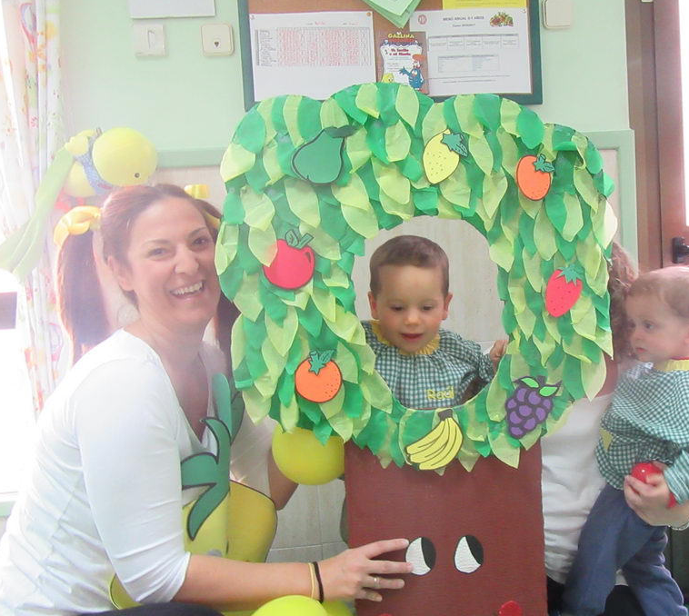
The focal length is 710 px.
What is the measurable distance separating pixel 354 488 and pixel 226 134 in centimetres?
95

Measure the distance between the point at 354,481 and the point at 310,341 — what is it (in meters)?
0.23

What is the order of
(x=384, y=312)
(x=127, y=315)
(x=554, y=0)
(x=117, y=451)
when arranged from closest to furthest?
(x=117, y=451), (x=384, y=312), (x=127, y=315), (x=554, y=0)

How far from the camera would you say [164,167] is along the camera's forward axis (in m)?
1.61

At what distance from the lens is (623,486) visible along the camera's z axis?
120 centimetres

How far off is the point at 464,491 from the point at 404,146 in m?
0.50

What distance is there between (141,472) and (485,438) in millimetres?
490

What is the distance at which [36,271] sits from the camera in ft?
5.04

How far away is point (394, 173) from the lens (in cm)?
98

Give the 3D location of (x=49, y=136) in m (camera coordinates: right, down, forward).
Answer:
(-0.63, -0.37, 1.53)

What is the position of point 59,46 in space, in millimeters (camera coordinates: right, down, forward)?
(-625, -573, 1564)

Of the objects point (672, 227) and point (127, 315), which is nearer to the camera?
point (127, 315)

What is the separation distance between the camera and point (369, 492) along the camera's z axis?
103 centimetres

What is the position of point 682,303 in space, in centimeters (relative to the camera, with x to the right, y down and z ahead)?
(57, -1, 118)

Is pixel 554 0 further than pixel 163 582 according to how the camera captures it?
Yes

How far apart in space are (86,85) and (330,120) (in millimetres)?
908

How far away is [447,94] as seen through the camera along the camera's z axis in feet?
5.52

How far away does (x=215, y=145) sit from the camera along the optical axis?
1649 millimetres

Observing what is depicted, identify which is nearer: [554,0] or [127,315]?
[127,315]

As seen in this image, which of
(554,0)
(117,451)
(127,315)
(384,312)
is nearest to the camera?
(117,451)

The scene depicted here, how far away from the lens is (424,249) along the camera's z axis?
1.13m

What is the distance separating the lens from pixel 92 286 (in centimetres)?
120

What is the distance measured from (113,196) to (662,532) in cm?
109
